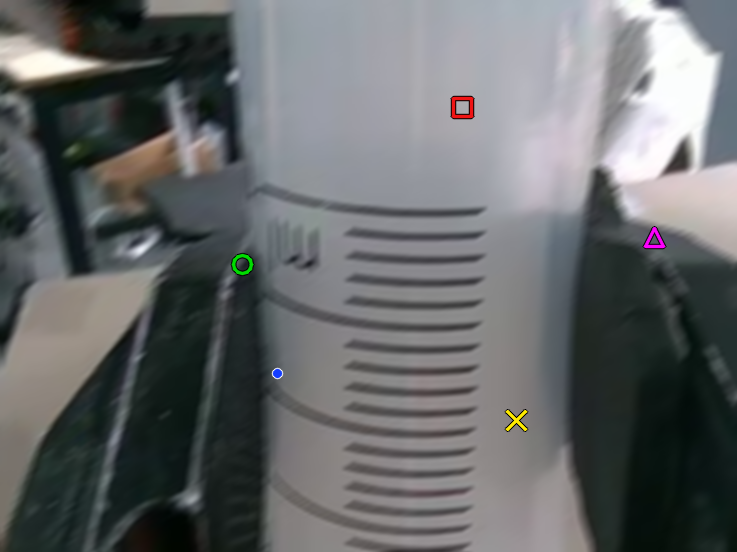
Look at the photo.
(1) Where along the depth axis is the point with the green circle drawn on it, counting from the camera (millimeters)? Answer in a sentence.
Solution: The range from the camera to the point with the green circle drawn on it is 86 millimeters.
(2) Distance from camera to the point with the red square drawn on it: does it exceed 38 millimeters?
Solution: Yep
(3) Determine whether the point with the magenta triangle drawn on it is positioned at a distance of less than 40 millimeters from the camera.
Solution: Nope
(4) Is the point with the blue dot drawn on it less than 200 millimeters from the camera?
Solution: Yep
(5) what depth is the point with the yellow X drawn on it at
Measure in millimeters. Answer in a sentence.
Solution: The point with the yellow X drawn on it lies at roughly 89 millimeters from the camera.
